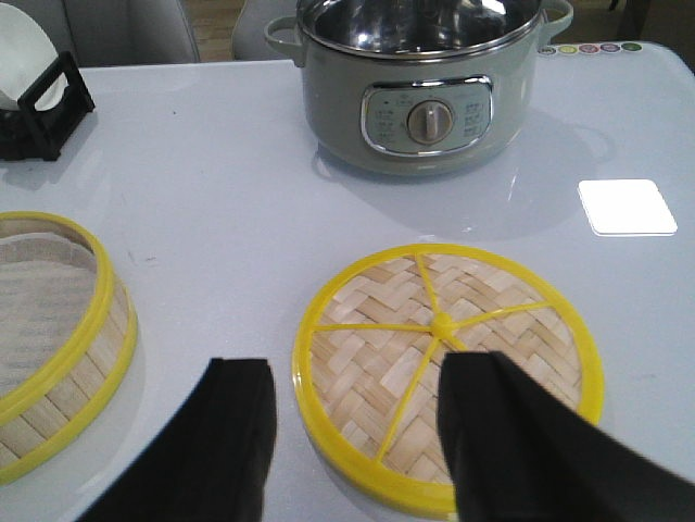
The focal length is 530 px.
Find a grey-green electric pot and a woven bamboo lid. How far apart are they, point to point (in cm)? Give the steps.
Grey-green electric pot: at (418, 84), depth ≈ 46.1 cm
Woven bamboo lid: at (380, 328), depth ≈ 38.8 cm
Gap across the image ≈ 20.3 cm
Depth gap = 46.1 − 38.8 = 7.3 cm
Straight-line distance = √(gap across the image² + depth gap²) = √(20.3² + 7.3²) = 21.6 cm
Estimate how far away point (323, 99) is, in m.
0.522
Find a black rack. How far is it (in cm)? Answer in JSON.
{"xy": [33, 133], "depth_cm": 60.3}
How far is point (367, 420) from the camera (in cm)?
34.9
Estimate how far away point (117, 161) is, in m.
0.618
